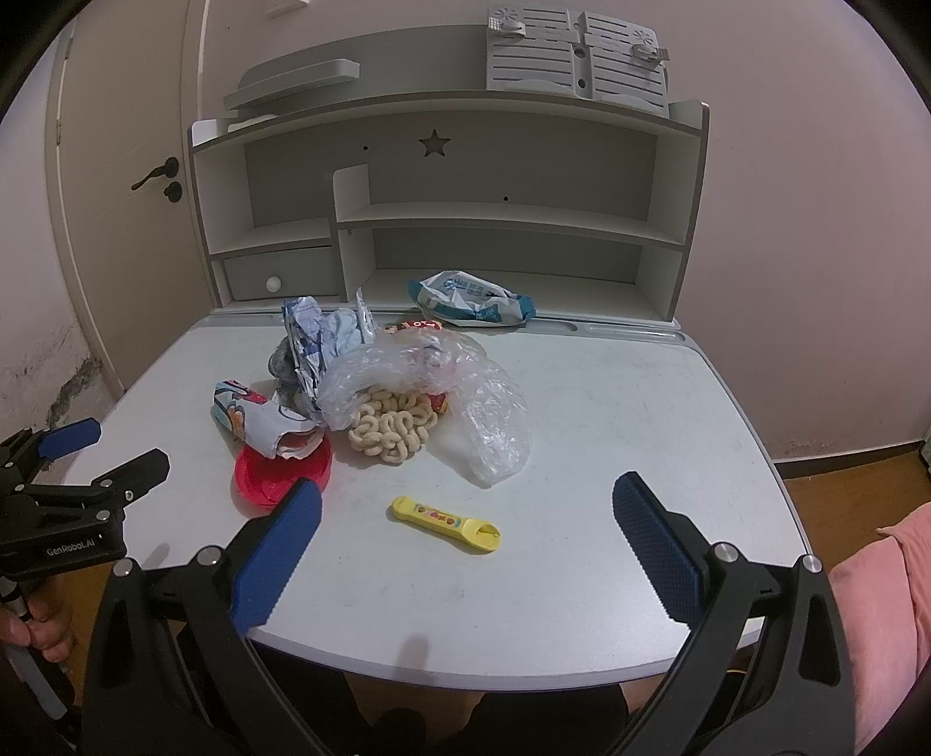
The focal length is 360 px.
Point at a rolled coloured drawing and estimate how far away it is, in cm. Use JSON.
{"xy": [256, 422], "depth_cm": 24.3}
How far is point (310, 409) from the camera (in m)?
0.265
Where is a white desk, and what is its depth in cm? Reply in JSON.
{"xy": [640, 407], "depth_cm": 32.5}
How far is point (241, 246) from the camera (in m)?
0.466
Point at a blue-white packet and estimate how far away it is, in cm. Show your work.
Pixel: (472, 300)
Edge pixels: (408, 284), (532, 319)
Apparent span = √((532 − 408)² + (319 − 284)²) = 129 px
Physical span ≈ 15.5 cm
Distance = focal length × physical span / apparent span = 360 × 15.5 / 129 = 43.3 cm
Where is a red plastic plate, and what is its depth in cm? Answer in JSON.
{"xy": [274, 474], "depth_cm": 25.2}
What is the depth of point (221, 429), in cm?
29.3
